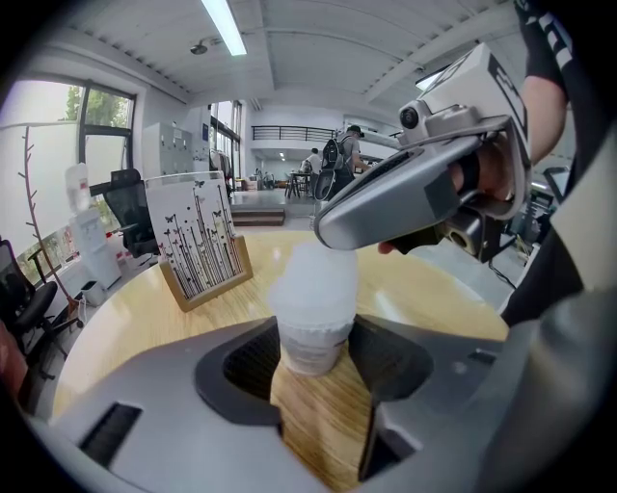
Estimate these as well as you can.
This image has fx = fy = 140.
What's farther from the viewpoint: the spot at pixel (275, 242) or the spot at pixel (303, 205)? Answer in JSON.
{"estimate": "spot at pixel (303, 205)"}
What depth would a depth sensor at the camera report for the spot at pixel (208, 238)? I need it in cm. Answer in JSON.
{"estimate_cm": 14.8}
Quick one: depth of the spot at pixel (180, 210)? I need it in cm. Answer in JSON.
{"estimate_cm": 11.7}
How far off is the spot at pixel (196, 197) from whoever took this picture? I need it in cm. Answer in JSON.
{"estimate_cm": 12.9}
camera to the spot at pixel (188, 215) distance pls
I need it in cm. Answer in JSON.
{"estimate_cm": 12.5}
